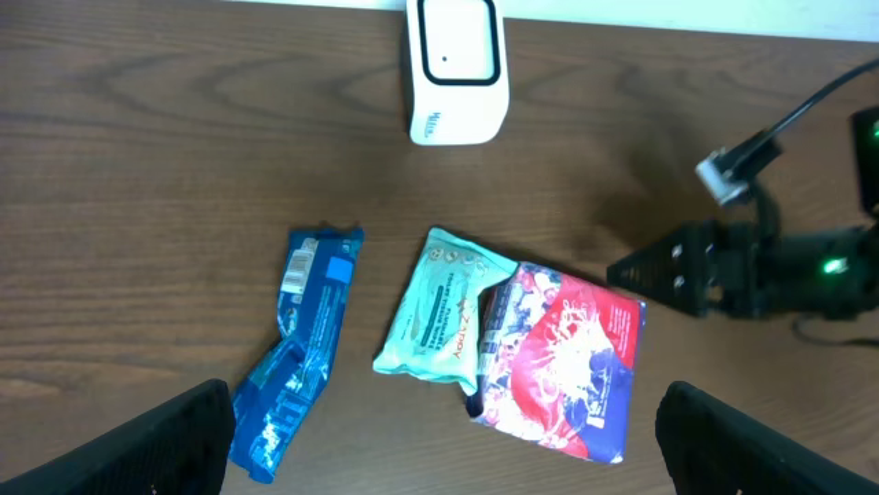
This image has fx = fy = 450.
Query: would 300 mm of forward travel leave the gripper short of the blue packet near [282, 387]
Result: No.
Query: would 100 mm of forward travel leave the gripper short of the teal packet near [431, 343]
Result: Yes.
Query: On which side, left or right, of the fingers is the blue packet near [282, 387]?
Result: Left.
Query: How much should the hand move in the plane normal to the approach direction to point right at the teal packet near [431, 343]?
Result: 9 mm to the left, 143 mm down.
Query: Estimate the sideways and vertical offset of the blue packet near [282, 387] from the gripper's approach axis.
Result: 111 mm to the left, 150 mm down.
